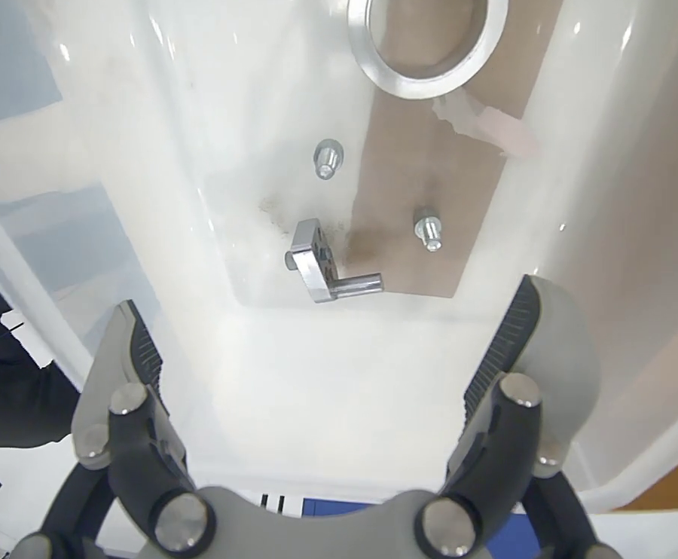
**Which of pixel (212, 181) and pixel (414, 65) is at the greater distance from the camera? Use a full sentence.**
As for pixel (212, 181) and pixel (414, 65), the farther away is pixel (212, 181).

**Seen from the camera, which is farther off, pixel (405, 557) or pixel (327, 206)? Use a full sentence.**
Comparing pixel (327, 206) and pixel (405, 557), the more distant object is pixel (327, 206).

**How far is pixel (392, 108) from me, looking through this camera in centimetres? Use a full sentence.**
Looking through the camera, pixel (392, 108) is about 14.5 cm away.

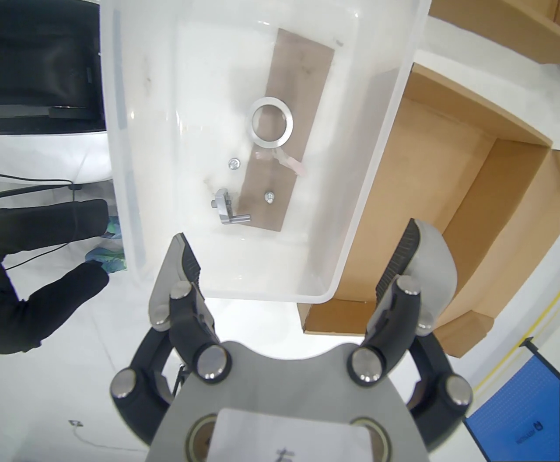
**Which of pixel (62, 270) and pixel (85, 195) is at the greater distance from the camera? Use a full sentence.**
As for pixel (62, 270) and pixel (85, 195), the farther away is pixel (62, 270).

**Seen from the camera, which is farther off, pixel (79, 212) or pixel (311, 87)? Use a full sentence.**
Comparing pixel (311, 87) and pixel (79, 212), the more distant object is pixel (79, 212).

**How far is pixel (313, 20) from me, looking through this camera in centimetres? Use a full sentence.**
Looking through the camera, pixel (313, 20) is about 19.5 cm away.

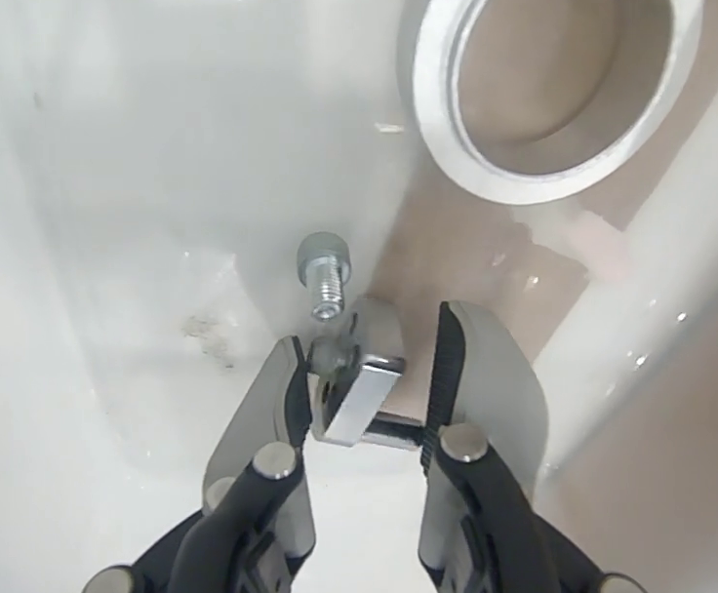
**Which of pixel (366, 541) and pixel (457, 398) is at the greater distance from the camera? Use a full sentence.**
As for pixel (366, 541) and pixel (457, 398), the farther away is pixel (366, 541).

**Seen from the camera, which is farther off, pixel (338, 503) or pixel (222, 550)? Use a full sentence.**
Comparing pixel (222, 550) and pixel (338, 503), the more distant object is pixel (338, 503).

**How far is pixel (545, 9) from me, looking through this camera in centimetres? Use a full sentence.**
Looking through the camera, pixel (545, 9) is about 8.6 cm away.

